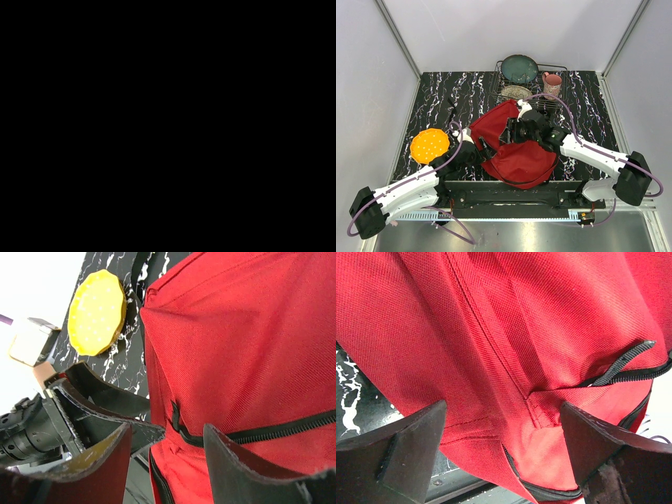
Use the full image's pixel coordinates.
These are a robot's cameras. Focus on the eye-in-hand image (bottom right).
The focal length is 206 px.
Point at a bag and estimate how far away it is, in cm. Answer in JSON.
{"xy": [493, 331], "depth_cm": 12.4}
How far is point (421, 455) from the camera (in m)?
0.11
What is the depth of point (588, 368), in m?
0.15
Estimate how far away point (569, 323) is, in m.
0.13
